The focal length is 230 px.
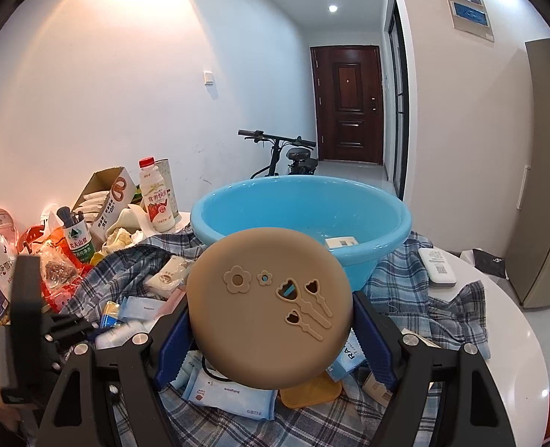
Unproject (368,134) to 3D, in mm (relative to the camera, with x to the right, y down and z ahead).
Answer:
(1565, -1513, 3410)

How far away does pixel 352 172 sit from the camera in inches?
129.84

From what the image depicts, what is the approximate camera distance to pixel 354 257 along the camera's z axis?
18.3 centimetres

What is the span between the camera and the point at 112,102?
67.3cm

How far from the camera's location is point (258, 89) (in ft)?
5.76

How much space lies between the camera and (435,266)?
0.31 metres

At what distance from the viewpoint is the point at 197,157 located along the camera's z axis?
1250mm

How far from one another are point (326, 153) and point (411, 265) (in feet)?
12.54

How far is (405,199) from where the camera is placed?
148.4cm

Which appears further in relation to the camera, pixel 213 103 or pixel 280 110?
pixel 280 110

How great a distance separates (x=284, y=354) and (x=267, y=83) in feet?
7.43

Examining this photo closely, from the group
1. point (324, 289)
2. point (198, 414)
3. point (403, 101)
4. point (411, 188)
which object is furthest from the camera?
point (403, 101)

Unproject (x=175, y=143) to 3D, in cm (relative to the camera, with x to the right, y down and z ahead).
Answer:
(-52.5, -42.7, 107.5)

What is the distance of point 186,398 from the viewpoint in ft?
0.52

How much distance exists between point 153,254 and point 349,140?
3.83 meters

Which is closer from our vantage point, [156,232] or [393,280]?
[393,280]

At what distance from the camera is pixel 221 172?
148.4cm

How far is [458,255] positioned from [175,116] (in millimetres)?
2063

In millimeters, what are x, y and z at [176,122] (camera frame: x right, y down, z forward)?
(-522, -538, 1047)

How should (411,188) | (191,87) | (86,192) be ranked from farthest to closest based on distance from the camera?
1. (411,188)
2. (191,87)
3. (86,192)

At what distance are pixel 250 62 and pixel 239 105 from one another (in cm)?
46.4

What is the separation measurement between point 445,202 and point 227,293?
5.197ft

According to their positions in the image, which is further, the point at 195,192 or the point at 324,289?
the point at 195,192
